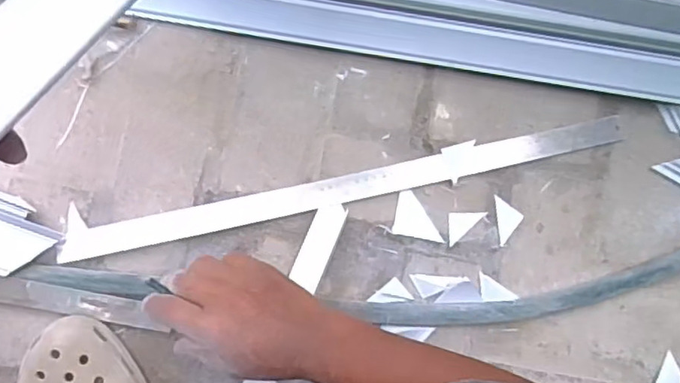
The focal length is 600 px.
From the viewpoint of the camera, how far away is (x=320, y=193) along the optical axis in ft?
2.097

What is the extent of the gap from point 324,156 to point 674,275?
1.317 feet

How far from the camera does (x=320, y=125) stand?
64.9 cm

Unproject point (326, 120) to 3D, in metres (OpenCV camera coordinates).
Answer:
(-0.015, -0.077, 0.649)

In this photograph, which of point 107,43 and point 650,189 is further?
point 650,189

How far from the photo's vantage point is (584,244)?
658 mm

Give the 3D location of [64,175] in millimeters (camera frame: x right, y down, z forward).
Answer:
(-285, -16, 611)

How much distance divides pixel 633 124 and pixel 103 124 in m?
0.583

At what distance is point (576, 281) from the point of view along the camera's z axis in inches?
25.56

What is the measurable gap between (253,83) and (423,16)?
9.23 inches

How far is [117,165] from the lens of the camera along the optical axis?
627 mm

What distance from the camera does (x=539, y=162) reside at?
2.186ft

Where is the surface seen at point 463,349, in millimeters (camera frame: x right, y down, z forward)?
(131, 168, 633)

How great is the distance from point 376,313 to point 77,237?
1.055 ft

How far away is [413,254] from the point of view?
2.122ft

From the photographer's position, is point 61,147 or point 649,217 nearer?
point 61,147

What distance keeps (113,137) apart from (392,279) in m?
0.334

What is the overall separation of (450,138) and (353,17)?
202 millimetres

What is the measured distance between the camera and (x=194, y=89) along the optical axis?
0.644 meters

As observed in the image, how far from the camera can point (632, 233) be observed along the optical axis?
66.7cm
